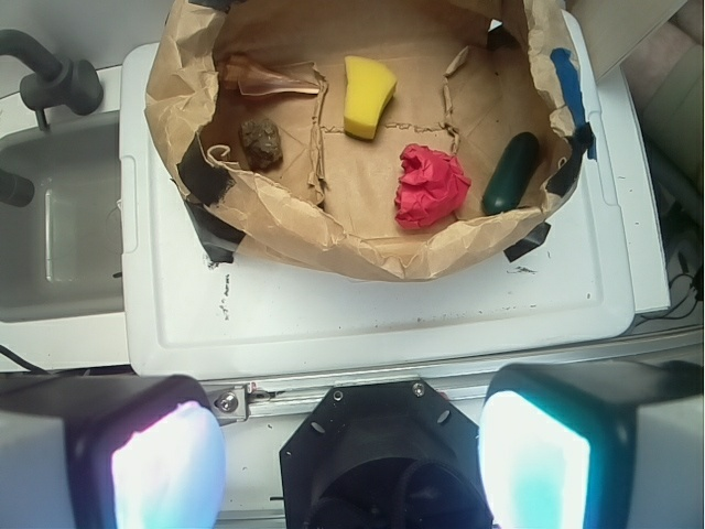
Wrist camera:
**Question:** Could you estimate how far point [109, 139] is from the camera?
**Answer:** approximately 333 mm

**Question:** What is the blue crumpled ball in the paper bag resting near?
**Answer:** The crumpled ball in the bag is pinkish red, not blue, and it rests near a dark green rounded object.

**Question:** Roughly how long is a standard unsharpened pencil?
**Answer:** About 19 centimetres

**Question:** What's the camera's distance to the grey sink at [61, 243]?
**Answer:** approximately 364 mm

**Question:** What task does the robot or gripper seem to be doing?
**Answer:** Picking items from a paper bag

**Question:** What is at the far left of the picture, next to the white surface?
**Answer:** It is a grey sink with a dark tap.

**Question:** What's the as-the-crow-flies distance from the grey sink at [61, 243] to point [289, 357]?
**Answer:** approximately 282 mm

